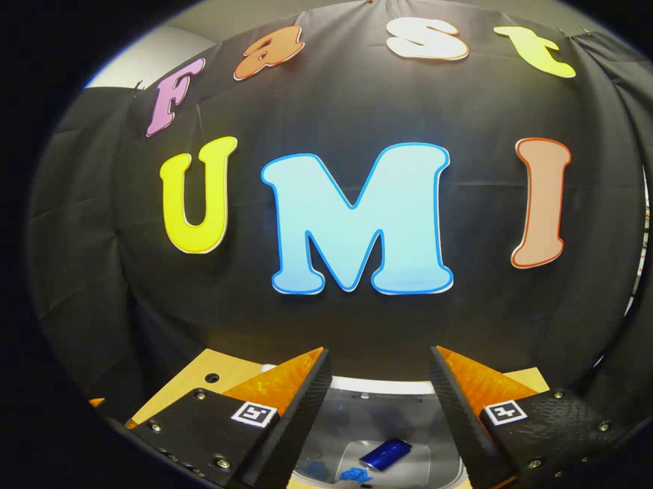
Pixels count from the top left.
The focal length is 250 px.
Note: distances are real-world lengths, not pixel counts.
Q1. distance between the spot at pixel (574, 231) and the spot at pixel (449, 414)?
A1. 51.1 cm

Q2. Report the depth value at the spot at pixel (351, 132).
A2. 38.6 cm

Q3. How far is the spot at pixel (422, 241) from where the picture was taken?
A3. 36.8 cm

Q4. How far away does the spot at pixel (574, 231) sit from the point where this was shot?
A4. 29.2 cm

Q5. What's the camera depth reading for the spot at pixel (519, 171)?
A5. 30.4 cm

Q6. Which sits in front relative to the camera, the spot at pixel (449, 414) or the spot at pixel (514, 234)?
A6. the spot at pixel (449, 414)

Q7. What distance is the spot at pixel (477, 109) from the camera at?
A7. 30.6 cm

